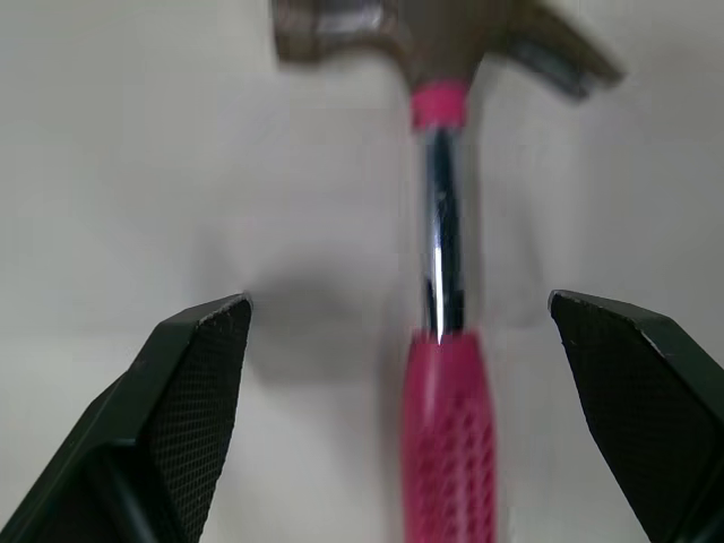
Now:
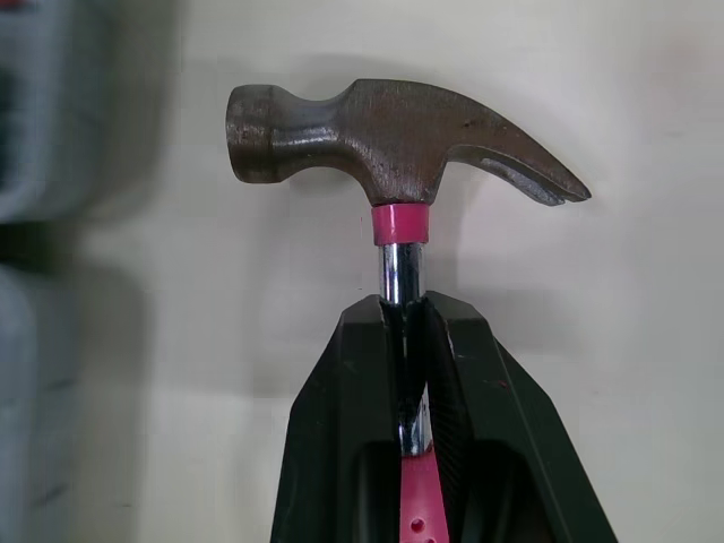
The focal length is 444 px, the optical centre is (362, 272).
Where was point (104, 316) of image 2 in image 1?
out of view
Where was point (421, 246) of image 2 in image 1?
moved
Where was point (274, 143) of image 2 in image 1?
moved
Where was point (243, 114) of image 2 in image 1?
moved
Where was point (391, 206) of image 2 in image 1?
moved
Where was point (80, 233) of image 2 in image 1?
out of view
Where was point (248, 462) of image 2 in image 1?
out of view
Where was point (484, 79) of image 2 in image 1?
out of view
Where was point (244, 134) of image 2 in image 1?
moved
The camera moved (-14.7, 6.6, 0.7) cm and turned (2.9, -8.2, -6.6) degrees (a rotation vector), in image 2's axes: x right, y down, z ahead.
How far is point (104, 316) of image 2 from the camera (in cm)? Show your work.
Match in image 1: out of view, so can't triangulate
Depth by eye ≈ 10.6 cm
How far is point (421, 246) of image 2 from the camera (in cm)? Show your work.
Match in image 1: it moved, so can't triangulate
Depth by eye ≈ 9.5 cm
